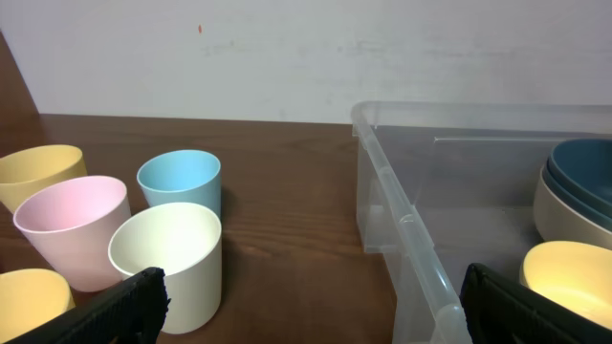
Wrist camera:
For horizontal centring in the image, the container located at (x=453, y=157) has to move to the left.
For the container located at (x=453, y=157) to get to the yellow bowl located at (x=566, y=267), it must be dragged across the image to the right.
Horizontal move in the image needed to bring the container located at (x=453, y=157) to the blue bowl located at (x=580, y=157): right.
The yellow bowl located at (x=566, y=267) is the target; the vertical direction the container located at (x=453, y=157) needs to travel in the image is down.
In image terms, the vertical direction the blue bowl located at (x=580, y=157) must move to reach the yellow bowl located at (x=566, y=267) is down.
